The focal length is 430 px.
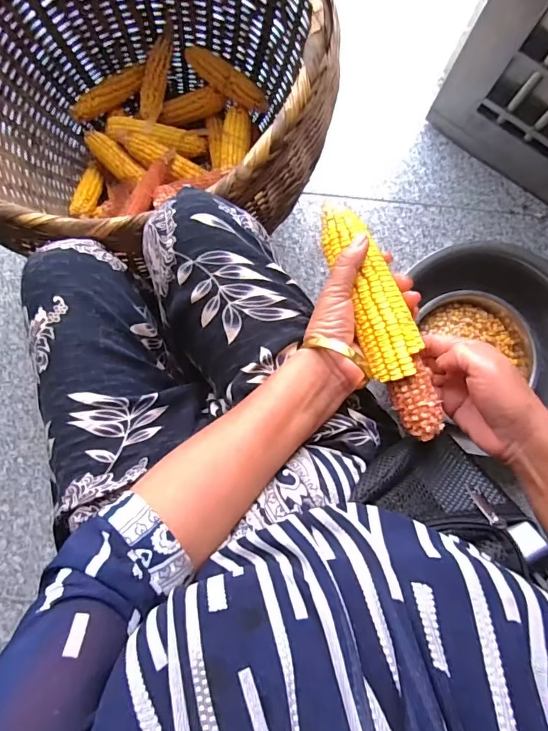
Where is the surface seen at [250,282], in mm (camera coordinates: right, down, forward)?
(-20, -71, 371)

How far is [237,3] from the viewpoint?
0.653 meters

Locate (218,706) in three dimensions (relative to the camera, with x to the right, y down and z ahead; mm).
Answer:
(-22, 133, 169)

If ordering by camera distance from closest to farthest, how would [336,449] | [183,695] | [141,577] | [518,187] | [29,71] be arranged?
[183,695] < [141,577] < [336,449] < [29,71] < [518,187]

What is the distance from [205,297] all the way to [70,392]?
0.146 metres

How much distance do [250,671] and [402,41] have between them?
103.1 centimetres

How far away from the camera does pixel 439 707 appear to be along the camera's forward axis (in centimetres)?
16.2

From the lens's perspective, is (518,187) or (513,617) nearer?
(513,617)

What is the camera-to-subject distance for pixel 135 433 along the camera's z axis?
38.8 centimetres

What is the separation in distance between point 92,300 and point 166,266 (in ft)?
0.258

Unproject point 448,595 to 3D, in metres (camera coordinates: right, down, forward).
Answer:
(0.081, 0.107, 0.201)

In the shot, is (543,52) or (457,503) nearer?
(457,503)

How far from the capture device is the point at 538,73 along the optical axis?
0.626m

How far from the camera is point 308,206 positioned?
0.799m

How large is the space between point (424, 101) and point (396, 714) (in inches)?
37.69

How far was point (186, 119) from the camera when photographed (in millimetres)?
779

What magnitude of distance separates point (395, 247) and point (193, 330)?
1.793 feet

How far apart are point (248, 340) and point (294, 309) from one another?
0.051 meters

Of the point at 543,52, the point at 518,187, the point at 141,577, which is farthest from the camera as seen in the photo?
the point at 518,187

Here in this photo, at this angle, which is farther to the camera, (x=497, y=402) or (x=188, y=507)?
(x=497, y=402)

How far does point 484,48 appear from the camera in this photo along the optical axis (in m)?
0.632

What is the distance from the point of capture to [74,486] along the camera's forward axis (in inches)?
14.43

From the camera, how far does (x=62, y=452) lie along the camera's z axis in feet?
1.241
